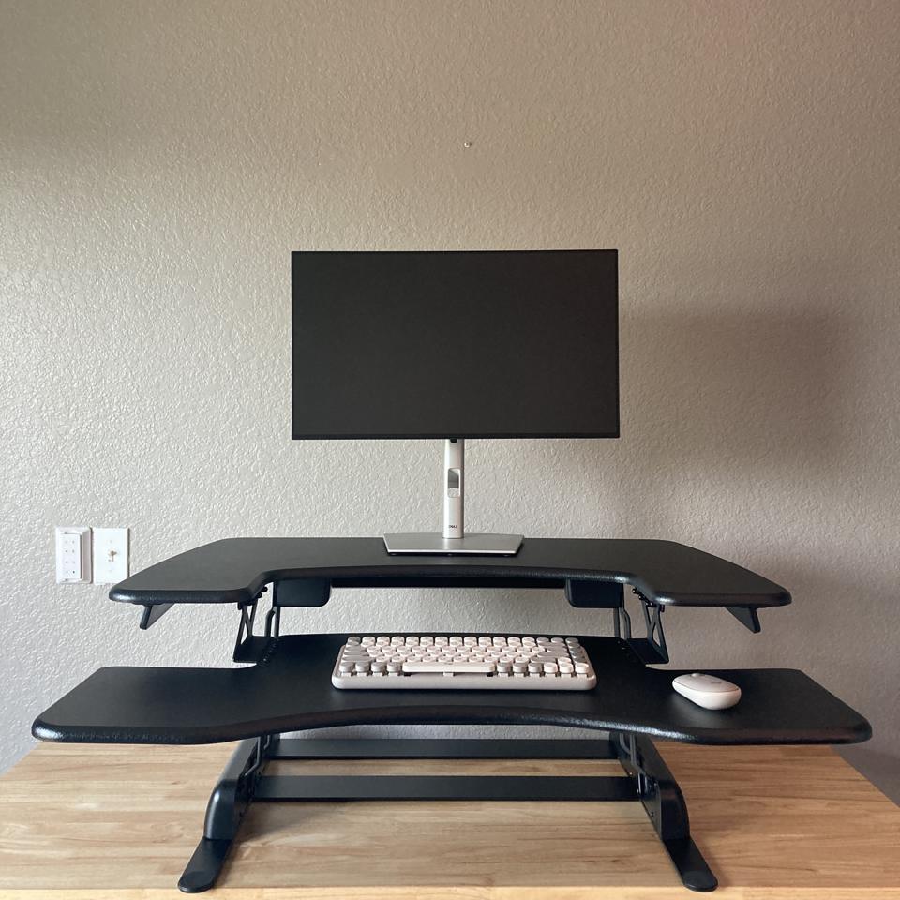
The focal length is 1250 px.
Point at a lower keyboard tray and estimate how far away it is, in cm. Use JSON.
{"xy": [319, 702], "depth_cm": 152.8}
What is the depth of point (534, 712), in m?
1.50
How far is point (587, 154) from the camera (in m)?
2.01
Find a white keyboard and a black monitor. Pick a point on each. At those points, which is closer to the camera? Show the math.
White keyboard: at (462, 663), depth ≈ 159.4 cm
Black monitor: at (455, 354), depth ≈ 180.0 cm
Compare the depths: 159.4 < 180.0
Closer: white keyboard
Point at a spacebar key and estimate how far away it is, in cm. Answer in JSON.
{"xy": [451, 667], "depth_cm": 158.0}
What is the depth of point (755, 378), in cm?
201.1
